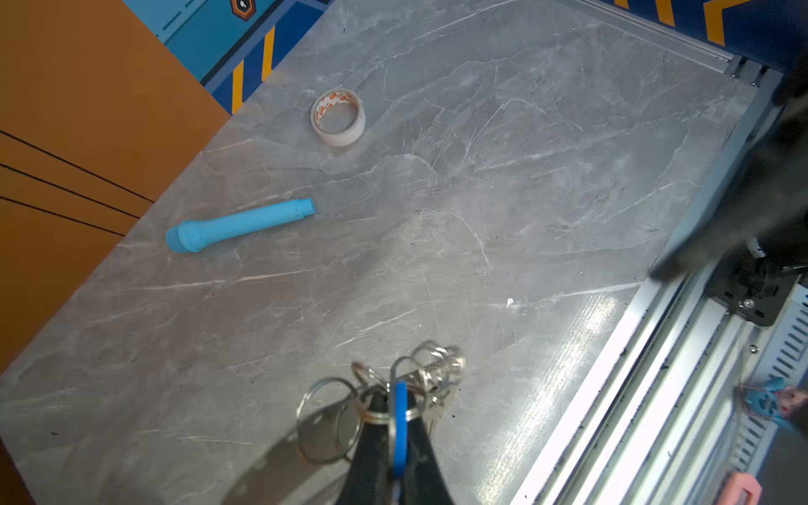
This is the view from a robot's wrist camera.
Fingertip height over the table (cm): 31.2
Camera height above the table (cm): 41.6
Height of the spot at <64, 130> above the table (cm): 15.2
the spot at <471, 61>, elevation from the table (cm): 0.0
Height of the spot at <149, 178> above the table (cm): 3.2
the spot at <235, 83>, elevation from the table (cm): 3.2
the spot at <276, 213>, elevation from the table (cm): 2.8
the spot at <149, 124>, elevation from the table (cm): 8.6
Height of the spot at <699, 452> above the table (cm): 0.0
